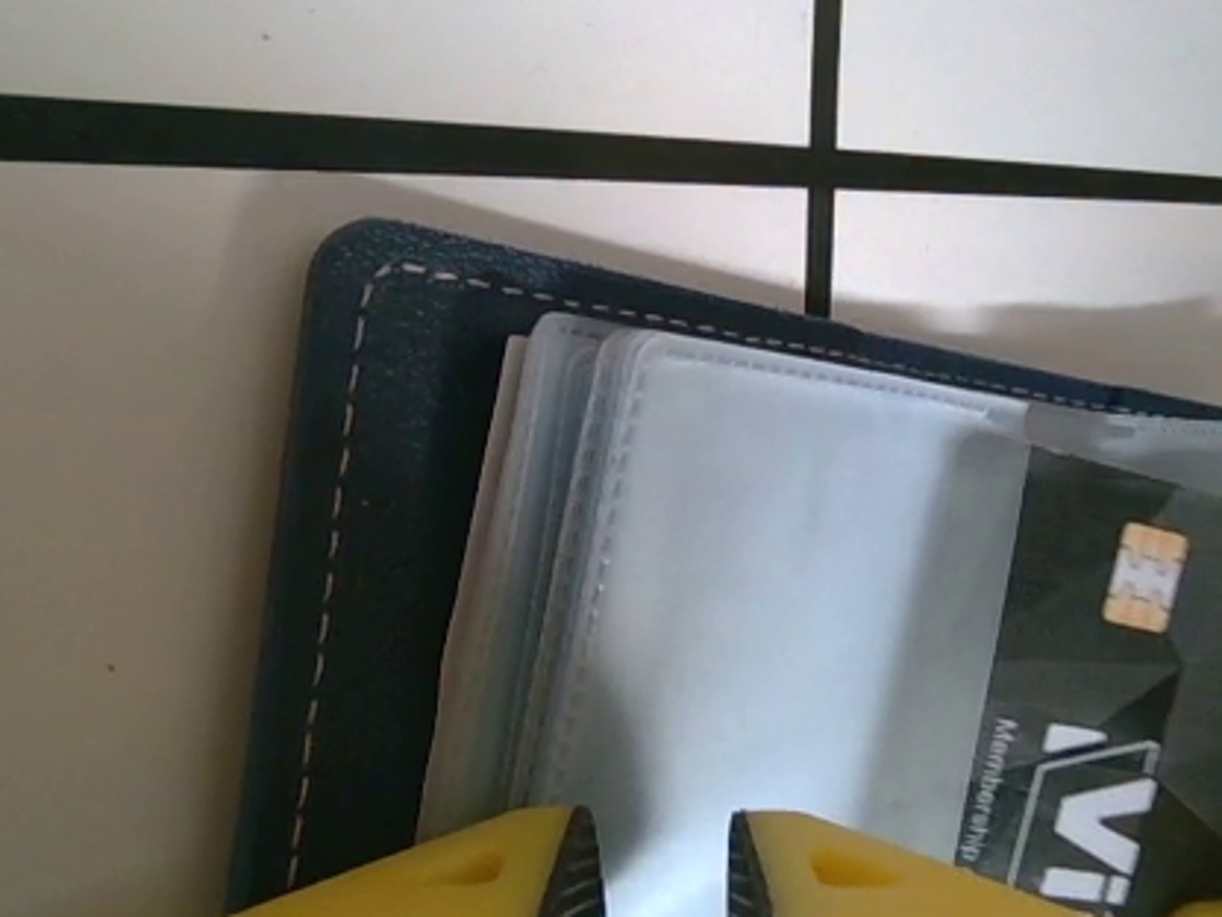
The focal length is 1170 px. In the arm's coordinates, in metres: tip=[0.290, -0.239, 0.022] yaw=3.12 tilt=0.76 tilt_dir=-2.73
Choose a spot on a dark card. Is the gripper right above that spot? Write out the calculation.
Dark card: pixel (1152, 659)
Spot straight below the gripper: (631, 846)
Gap right in the picture ≈ 0.063 m
Gap up in the picture ≈ 0.004 m
Picture right, in the arm's axes = (cos(yaw), sin(yaw)) = (cos(3.12), sin(3.12)) = (-1.000, 0.022)
Picture up, in the arm's axes = (-sin(yaw), cos(yaw)) = (-0.022, -1.000)
Move = gap right · picture right + gap up · picture up = 0.063 · (-1.000, 0.022) + 0.004 · (-0.022, -1.000) = (-0.063, -0.003) m
Target = tip + move = (0.290, -0.239) + (-0.063, -0.003) = (0.227, -0.242) m
Length of the move = √((-0.063)² + (-0.003)²) = 0.063 m
Lined up (within 0.02 m)? 0.063 ≥ 0.02, so no
